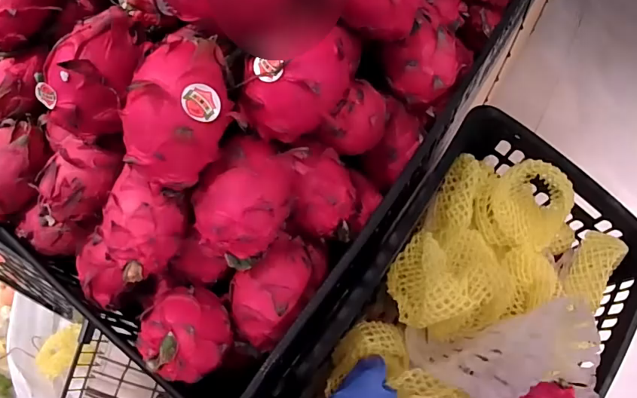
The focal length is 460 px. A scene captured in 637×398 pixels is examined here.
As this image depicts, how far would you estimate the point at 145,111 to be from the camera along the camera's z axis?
0.308 metres

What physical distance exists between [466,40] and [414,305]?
1.153 feet

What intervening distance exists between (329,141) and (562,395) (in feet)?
1.114

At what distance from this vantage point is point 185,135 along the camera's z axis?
31.1 cm

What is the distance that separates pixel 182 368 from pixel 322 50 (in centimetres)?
28.3

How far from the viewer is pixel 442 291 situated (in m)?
0.476

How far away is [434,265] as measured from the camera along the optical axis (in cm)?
49.1

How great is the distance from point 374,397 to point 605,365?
31.4 centimetres

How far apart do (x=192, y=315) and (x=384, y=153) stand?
26.6 cm

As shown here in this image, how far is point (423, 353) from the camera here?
1.823 ft

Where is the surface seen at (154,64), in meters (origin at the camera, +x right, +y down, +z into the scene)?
(-0.119, -0.104, 0.323)

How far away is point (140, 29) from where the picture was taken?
46.0 centimetres

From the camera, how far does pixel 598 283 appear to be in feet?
1.677

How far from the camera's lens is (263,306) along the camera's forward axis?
0.389 meters

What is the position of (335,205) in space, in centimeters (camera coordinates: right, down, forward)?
(1.6, 0.5, 42.4)

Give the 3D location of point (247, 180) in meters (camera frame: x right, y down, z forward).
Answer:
(-0.054, -0.015, 0.354)

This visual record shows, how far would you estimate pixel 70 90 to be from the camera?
1.076 ft

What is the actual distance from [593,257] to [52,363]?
87.2cm
